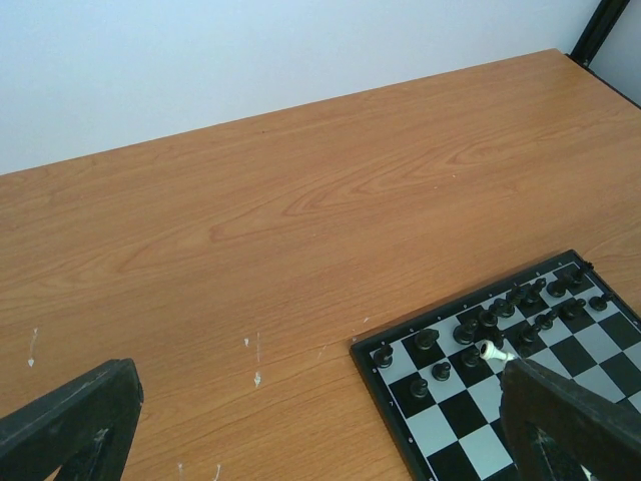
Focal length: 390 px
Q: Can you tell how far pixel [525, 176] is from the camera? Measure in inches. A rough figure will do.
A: 21
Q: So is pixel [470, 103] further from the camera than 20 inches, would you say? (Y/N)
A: Y
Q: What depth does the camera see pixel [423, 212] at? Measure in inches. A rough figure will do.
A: 19
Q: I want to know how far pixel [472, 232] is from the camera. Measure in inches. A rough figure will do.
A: 18
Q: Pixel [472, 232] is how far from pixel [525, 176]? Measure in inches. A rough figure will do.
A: 5
